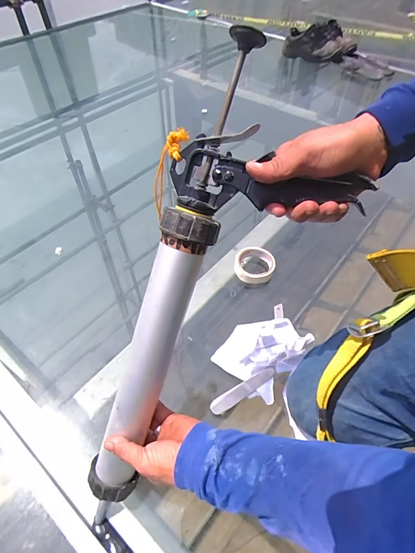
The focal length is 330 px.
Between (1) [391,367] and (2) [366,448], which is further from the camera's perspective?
(1) [391,367]

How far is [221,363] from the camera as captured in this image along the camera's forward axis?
2.017 feet

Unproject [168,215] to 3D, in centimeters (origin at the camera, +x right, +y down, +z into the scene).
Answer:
(-4.1, -6.4, 34.3)

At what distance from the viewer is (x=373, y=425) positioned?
17.06 inches

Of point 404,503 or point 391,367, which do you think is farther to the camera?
point 391,367

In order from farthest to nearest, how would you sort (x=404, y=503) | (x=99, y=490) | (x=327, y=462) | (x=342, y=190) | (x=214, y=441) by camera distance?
(x=99, y=490) → (x=214, y=441) → (x=342, y=190) → (x=327, y=462) → (x=404, y=503)

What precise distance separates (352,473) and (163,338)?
22.8 centimetres

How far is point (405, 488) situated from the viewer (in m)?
0.223

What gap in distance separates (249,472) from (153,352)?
164mm

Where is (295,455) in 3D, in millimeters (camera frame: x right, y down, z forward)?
(79, 159, 292)

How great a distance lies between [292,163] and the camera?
0.306 metres

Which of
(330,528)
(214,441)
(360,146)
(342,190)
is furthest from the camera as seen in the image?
(214,441)

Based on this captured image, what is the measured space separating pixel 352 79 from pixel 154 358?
6.063 feet

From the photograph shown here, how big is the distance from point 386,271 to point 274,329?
1.290ft

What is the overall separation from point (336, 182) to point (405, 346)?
0.798ft

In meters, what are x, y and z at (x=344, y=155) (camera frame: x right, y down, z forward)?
(0.125, -0.110, 0.296)

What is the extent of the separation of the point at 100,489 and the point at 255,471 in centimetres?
23.5

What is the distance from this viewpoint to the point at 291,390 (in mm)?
499

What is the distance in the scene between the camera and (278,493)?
276 mm

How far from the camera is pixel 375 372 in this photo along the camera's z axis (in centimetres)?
42.9

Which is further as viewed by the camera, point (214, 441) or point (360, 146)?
point (214, 441)

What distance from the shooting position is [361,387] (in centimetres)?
43.3

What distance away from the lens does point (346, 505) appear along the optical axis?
23.8 centimetres
